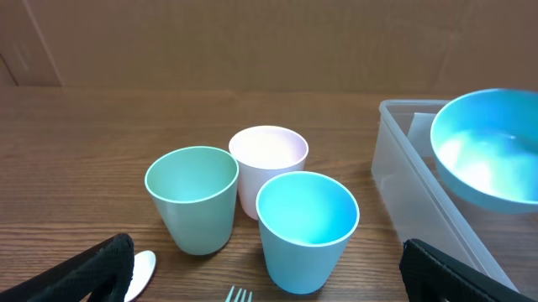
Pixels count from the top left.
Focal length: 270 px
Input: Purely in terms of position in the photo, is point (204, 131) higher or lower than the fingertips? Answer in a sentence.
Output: In the photo, point (204, 131) appears higher than the fingertips.
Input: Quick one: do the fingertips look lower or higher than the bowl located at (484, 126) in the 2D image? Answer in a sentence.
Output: The fingertips are lower in the 2D image.
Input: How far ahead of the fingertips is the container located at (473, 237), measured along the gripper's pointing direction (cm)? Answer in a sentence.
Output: For the fingertips to be even with the container located at (473, 237), the arm must advance 6.4cm.
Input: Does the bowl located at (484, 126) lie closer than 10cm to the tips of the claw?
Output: No.
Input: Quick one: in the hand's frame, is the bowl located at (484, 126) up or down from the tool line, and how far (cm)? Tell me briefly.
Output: Shift 2.9cm down.
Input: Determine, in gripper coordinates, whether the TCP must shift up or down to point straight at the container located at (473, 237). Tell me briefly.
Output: The gripper should go down.
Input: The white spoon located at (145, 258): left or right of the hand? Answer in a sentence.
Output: To line up with the white spoon located at (145, 258), the gripper must shift left.
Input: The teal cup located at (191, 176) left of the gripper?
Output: Yes.
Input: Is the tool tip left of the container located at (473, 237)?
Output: Yes.
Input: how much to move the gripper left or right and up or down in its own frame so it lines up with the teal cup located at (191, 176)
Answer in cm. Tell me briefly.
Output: The gripper should go 7.9cm to the left and 7.1cm down.
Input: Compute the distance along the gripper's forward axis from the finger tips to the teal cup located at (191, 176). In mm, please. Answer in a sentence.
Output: The axial distance from the jaws to the teal cup located at (191, 176) is 165mm.
